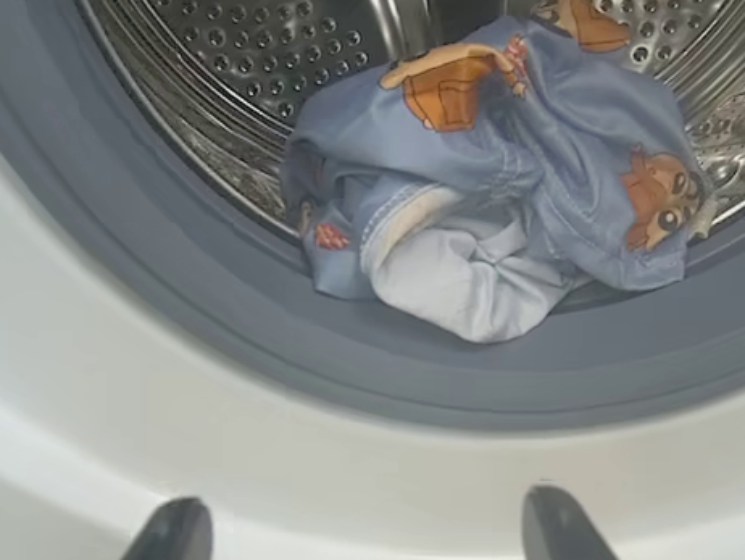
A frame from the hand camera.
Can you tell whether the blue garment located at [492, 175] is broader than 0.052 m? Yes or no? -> yes
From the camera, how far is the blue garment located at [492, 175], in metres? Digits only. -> 0.284
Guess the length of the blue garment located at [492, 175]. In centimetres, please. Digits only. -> 15.0
